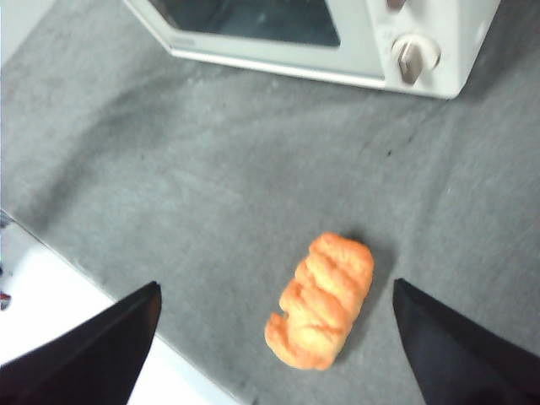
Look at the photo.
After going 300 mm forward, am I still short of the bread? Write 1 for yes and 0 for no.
0
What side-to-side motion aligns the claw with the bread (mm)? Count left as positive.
-33
